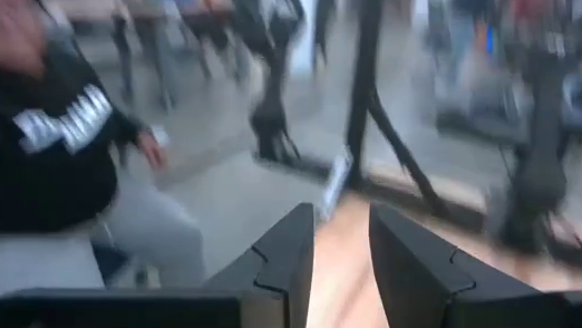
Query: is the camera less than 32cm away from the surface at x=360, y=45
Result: No.
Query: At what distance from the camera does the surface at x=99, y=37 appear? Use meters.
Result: 3.145m.
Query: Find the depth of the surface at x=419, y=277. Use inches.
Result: 2.7in.
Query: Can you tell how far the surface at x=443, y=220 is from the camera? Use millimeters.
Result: 749mm.
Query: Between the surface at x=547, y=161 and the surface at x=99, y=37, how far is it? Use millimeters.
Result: 3452mm.
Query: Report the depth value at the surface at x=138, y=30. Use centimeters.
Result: 295.3cm.
